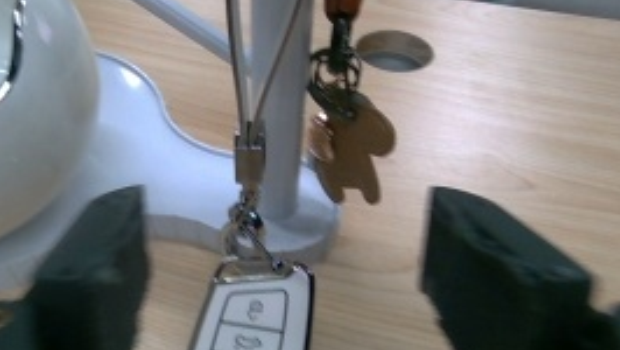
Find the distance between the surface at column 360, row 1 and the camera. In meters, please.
0.15 meters.

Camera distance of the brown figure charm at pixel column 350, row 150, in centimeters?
19 centimeters.

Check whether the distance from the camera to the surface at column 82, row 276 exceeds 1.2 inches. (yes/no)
Yes.

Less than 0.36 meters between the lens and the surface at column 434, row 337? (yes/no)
Yes.

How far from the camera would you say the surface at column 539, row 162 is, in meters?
0.27 meters.

